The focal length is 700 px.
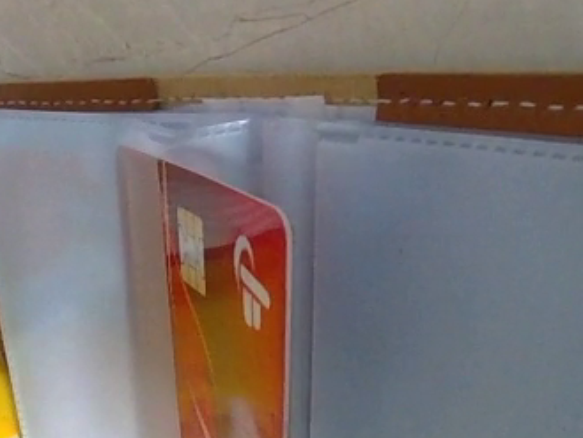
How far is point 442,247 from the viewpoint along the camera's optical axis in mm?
96

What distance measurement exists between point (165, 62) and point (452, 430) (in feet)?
0.241

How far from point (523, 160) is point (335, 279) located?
3.3 centimetres

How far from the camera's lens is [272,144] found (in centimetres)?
10.6

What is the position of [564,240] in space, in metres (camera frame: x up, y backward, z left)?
(-0.003, -0.087, -0.034)

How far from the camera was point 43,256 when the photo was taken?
12.7 cm

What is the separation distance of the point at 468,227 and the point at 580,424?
3.0 centimetres

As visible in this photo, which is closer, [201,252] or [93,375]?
[201,252]

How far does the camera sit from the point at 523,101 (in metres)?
0.086

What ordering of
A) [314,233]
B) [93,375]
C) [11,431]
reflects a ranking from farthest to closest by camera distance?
[11,431]
[93,375]
[314,233]

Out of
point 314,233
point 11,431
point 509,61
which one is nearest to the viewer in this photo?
point 509,61

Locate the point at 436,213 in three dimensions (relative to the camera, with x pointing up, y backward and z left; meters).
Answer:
(0.001, -0.096, -0.020)

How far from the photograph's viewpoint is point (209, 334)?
0.103 m

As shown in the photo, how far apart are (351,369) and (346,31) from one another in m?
0.050

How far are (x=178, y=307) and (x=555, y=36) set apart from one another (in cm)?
6.5

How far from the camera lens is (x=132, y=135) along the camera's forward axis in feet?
0.356

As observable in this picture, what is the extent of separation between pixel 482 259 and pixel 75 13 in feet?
0.270

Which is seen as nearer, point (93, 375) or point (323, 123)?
point (323, 123)

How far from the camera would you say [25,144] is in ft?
0.402

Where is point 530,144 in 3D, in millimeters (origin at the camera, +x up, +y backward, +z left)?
(9, -87, -29)

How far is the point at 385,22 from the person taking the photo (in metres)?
0.094

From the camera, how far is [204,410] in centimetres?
10.8
